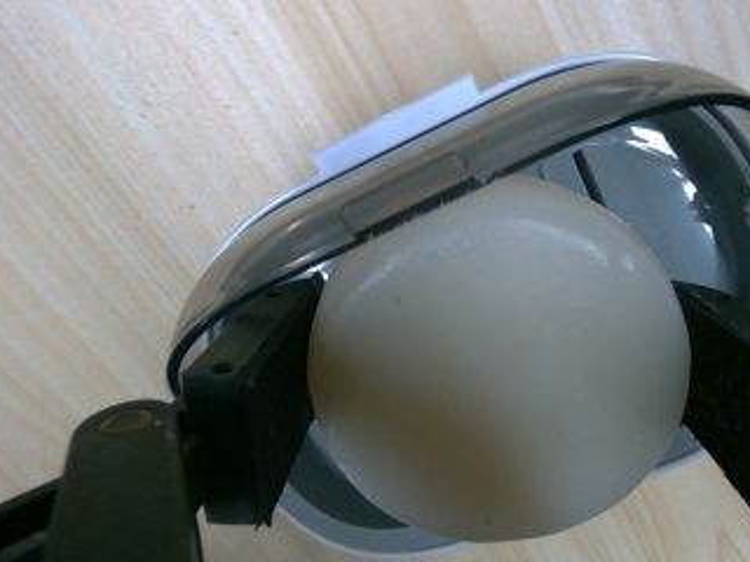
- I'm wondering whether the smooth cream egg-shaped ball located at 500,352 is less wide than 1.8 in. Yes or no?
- no
